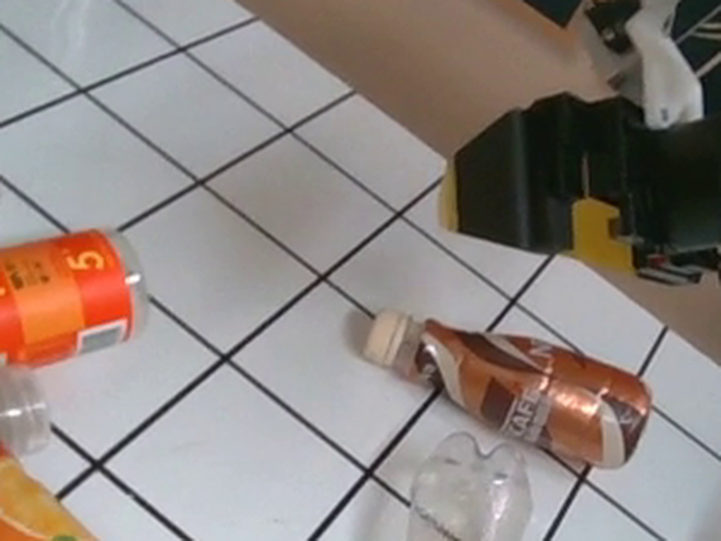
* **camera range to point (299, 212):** 630 millimeters
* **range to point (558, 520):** 529 millimeters
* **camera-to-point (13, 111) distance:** 593 millimeters
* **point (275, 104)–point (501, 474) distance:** 348 millimeters
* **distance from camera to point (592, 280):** 705 millimeters
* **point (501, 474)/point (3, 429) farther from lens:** Point (501, 474)
